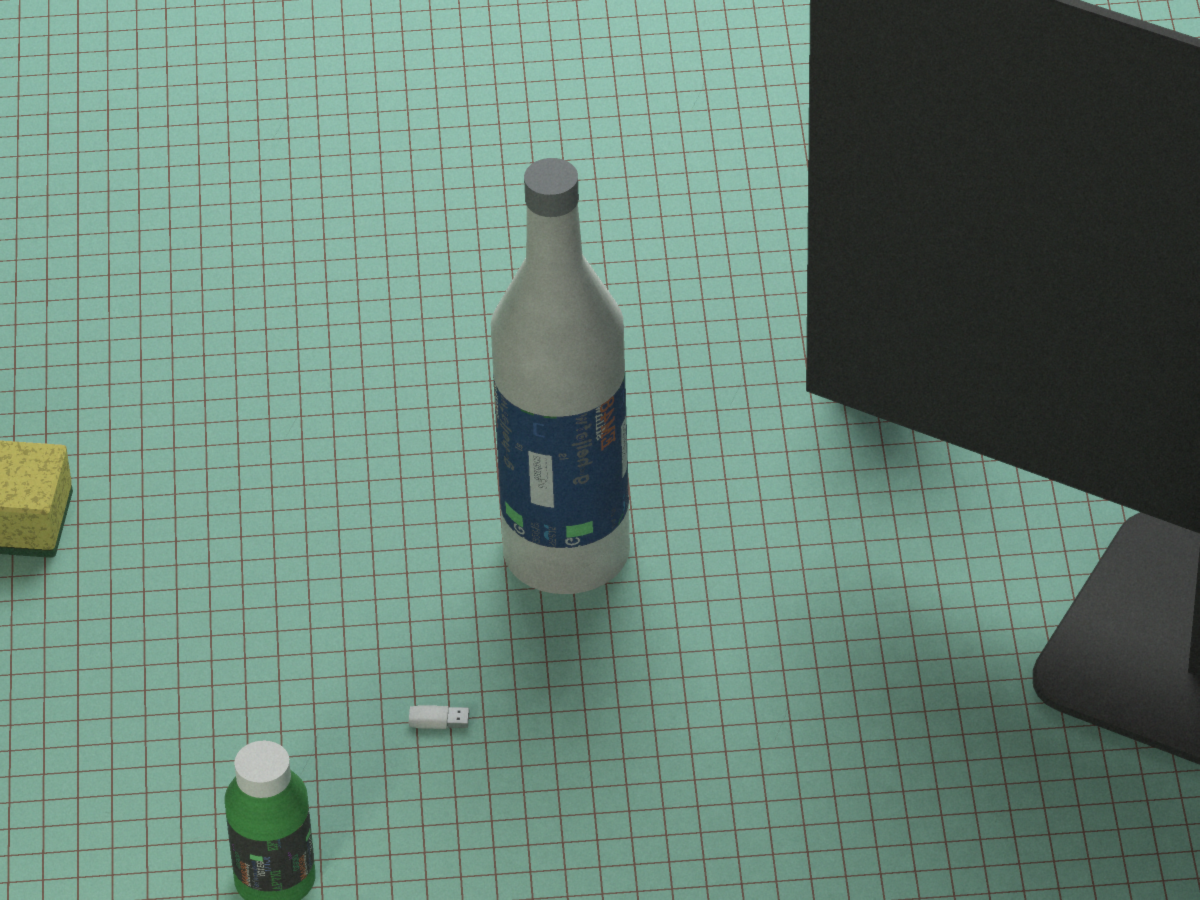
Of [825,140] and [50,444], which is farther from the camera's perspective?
[50,444]

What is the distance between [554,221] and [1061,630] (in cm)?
40.0

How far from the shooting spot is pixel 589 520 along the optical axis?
2.87 m

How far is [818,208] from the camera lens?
9.098 feet

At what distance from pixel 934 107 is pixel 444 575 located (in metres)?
0.45

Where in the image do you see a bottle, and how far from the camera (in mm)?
[560,402], 2792 mm

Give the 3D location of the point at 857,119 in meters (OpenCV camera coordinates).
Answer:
(0.142, -0.182, 2.710)

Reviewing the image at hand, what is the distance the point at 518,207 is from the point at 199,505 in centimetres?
32.0

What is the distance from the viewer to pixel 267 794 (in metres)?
2.69

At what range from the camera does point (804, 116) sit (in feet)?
10.48

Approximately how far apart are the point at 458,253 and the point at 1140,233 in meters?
0.59

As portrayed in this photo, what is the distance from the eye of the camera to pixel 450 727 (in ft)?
9.30

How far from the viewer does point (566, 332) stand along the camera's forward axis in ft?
9.07

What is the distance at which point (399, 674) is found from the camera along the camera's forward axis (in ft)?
9.40

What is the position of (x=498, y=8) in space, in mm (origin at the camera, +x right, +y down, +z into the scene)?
(-68, -294, 3276)

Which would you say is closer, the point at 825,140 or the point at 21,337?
the point at 825,140

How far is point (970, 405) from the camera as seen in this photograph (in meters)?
2.82

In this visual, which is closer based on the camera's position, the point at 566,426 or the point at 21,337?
the point at 566,426
